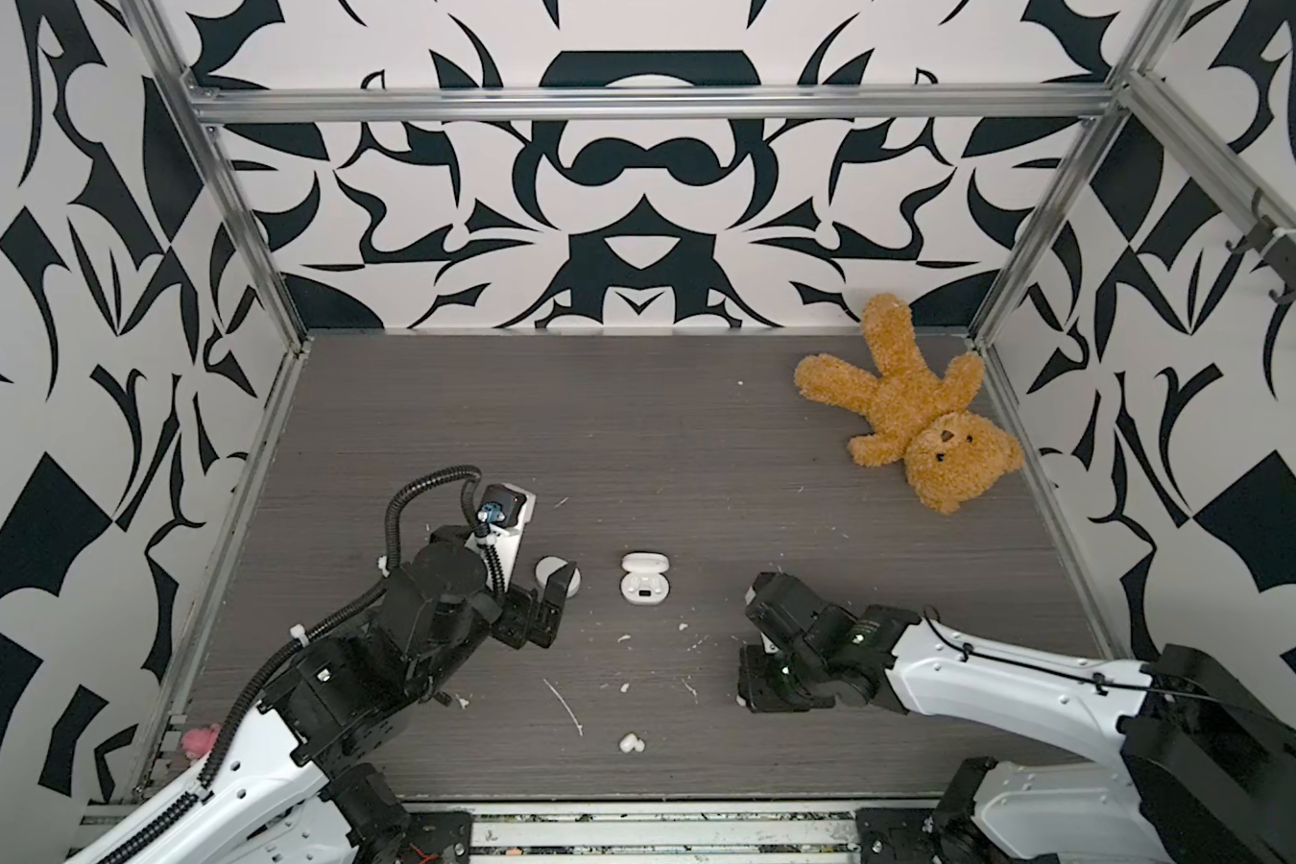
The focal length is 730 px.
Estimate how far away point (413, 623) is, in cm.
51.0
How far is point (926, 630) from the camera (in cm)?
60.4
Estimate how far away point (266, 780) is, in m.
0.473
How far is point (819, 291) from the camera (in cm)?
123.6
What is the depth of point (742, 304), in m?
1.250
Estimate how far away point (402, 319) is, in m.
1.266
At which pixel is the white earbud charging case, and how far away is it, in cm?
(644, 582), 93.8 cm
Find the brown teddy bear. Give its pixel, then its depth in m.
(954, 461), 0.983 m
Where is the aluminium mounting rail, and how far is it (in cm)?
(579, 846), 76.8 cm
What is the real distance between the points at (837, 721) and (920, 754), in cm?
9.4
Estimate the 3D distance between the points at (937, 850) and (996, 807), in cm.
15.3
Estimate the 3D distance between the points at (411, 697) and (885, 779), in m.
0.570
